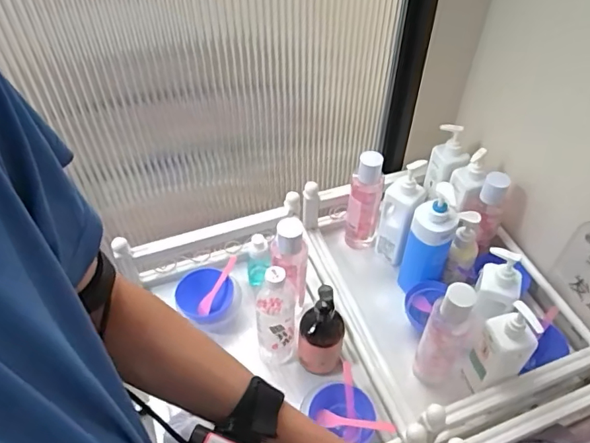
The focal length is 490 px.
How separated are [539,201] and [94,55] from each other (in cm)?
157.7

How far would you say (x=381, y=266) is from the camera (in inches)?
38.64

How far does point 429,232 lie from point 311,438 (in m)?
0.45

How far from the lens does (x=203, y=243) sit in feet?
3.04

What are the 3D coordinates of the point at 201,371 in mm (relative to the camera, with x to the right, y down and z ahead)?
(-83, 134, 441)

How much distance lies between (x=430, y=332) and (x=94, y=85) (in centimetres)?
155.1

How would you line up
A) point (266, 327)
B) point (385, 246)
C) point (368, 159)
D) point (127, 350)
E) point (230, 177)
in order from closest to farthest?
point (127, 350)
point (266, 327)
point (368, 159)
point (385, 246)
point (230, 177)

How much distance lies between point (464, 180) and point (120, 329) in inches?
25.81

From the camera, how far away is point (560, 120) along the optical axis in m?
0.80

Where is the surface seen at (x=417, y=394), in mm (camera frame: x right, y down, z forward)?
(202, 286, 802)

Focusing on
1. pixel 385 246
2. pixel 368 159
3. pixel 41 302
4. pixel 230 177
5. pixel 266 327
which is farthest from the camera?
pixel 230 177

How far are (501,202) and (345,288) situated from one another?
0.32 meters

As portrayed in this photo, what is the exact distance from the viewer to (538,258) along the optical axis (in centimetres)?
89.4

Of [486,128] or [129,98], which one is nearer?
[486,128]

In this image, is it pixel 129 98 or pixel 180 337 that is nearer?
pixel 180 337

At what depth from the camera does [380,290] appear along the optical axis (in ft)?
3.05

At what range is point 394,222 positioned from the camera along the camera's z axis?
0.89 m

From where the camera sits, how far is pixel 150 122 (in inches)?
71.19

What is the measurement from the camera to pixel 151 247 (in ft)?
2.81

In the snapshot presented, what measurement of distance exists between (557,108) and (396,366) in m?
0.51

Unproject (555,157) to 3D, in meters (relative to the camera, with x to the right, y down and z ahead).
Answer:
(0.460, -0.114, 0.845)

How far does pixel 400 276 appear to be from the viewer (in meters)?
0.91

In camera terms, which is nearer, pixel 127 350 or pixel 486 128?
pixel 127 350
